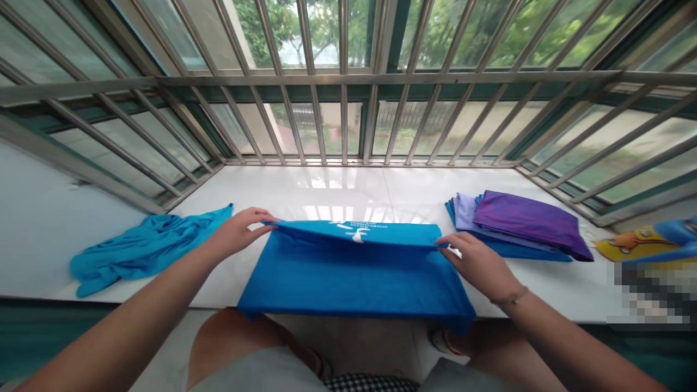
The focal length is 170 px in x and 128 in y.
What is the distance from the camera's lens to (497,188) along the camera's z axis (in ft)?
2.762

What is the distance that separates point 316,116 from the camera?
0.624 m

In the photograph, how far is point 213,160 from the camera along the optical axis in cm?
85.3

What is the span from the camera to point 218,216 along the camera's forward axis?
1.830 feet

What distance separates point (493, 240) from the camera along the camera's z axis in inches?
18.74

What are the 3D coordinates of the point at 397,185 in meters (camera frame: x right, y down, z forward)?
(0.287, -0.039, 0.899)

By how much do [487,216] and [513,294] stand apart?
24.5 cm

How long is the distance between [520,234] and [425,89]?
640 millimetres

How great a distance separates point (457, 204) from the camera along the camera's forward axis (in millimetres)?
542

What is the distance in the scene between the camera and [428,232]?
0.483 m

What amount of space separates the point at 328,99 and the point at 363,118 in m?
0.165

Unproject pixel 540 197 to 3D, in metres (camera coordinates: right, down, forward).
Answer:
(0.787, 0.035, 0.674)

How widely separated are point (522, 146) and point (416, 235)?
2.624ft

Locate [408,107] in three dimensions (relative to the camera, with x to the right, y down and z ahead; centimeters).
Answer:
(28.3, -47.9, 73.4)

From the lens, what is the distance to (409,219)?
107.1 cm

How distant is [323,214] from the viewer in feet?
4.187
